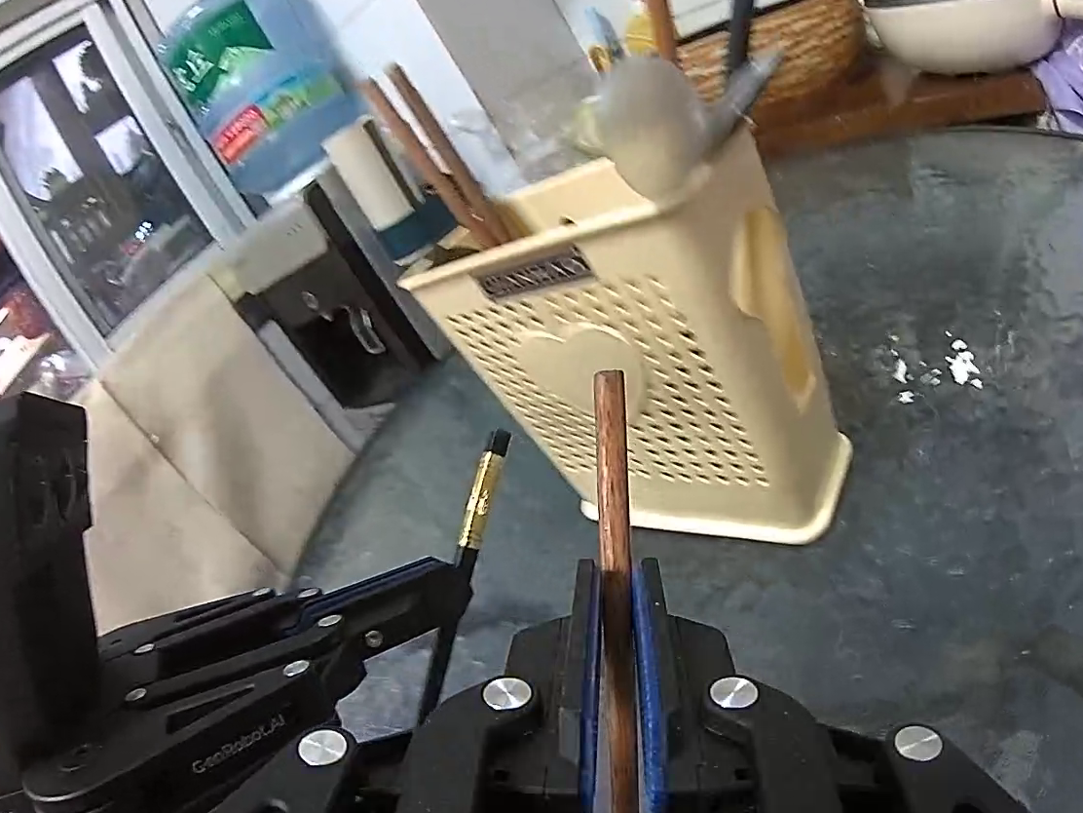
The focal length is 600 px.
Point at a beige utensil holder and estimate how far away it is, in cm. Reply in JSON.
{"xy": [686, 294], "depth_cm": 17.0}
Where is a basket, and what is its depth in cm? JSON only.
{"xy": [820, 31], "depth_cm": 63.2}
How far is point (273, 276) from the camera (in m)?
0.907
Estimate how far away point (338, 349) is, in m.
1.059
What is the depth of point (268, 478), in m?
1.009
